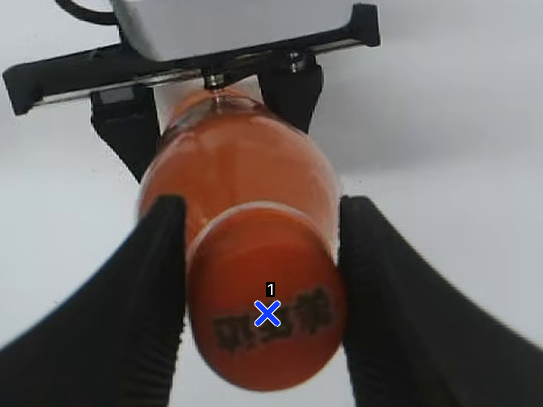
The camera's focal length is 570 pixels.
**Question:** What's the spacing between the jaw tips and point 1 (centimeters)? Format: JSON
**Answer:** {"value_cm": 2.0}

